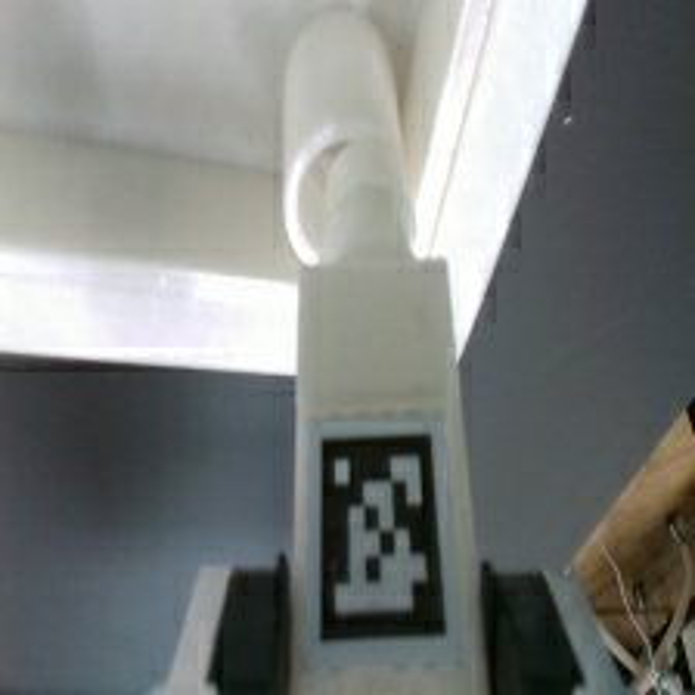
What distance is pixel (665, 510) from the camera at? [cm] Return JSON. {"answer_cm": 212.6}
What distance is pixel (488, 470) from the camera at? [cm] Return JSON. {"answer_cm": 26.3}
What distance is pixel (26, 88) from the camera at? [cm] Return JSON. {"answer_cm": 13.7}
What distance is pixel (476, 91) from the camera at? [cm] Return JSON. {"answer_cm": 11.8}
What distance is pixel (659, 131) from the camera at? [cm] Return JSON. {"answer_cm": 16.6}
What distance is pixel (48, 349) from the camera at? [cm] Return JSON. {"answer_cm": 14.7}
